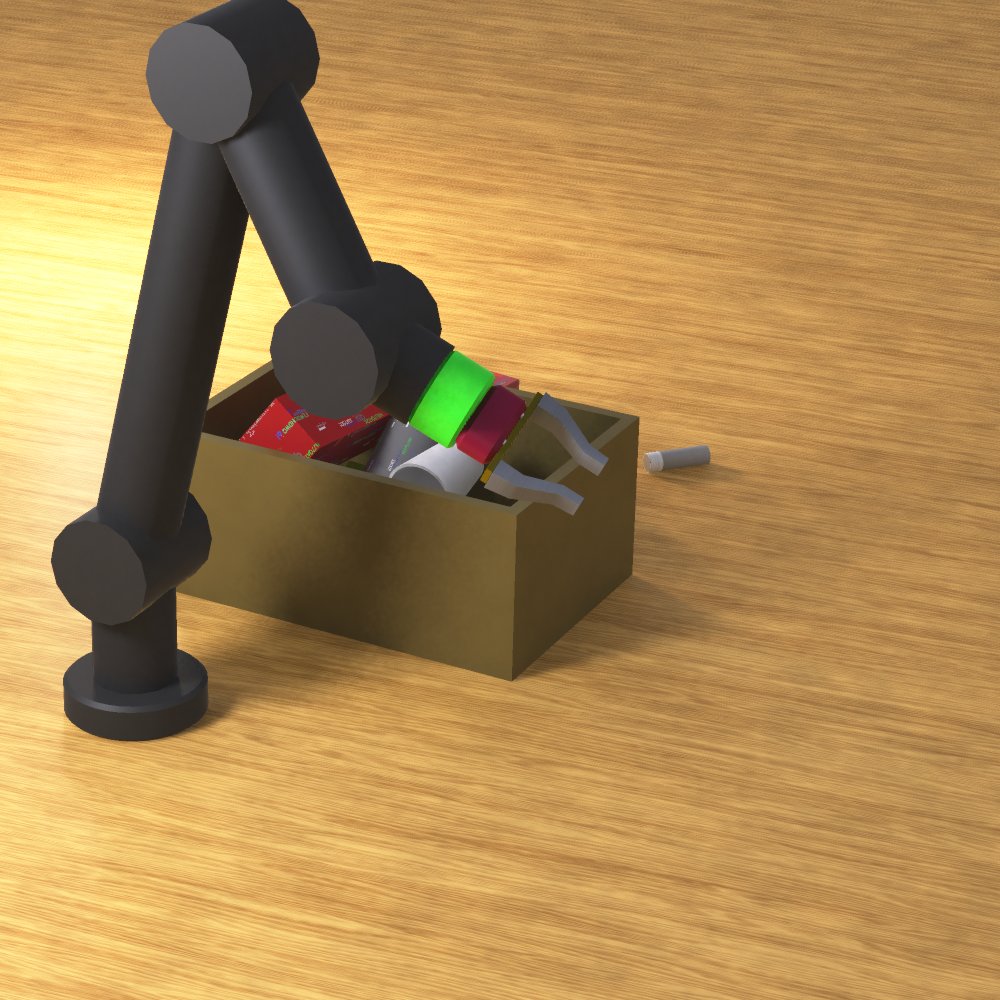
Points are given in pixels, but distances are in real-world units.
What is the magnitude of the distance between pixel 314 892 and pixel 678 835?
32.0 centimetres

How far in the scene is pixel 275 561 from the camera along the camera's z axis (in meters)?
2.988

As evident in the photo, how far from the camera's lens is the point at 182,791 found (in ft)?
8.905

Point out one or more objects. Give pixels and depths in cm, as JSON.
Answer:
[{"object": "battery", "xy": [676, 458], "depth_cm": 334.0}]

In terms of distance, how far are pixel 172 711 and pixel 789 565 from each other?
27.25 inches

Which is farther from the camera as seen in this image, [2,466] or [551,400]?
[2,466]

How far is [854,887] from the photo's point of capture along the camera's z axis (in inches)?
102.32

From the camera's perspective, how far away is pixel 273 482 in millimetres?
2955

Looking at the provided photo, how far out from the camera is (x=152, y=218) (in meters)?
4.020

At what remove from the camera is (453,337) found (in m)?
3.677

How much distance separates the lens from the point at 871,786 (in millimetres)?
2751

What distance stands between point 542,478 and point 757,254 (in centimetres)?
93.3

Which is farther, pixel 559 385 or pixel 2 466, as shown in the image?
pixel 559 385

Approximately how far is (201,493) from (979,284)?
1.265 meters

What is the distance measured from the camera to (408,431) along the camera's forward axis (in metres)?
3.063

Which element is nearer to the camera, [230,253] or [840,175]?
[230,253]

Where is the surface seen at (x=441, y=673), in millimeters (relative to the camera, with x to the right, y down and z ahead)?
(-54, 161, 2921)

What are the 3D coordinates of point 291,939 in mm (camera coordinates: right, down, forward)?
(-166, 350, 2508)
